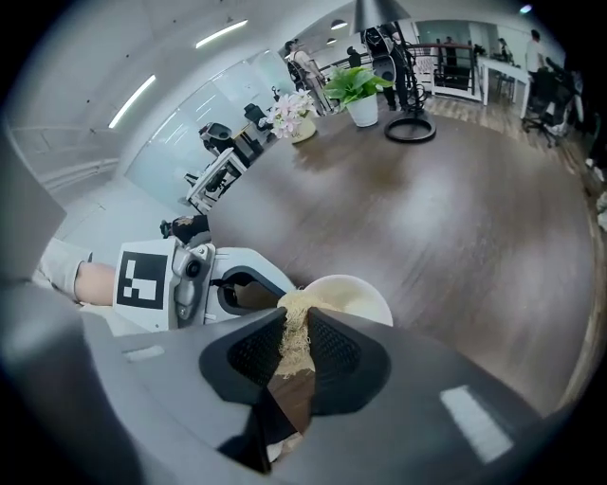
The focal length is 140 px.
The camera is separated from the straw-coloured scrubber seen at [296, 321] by 3 inches.
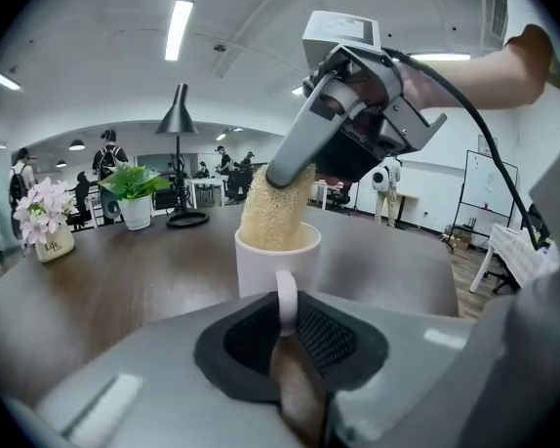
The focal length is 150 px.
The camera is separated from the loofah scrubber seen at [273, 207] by 5 inches.
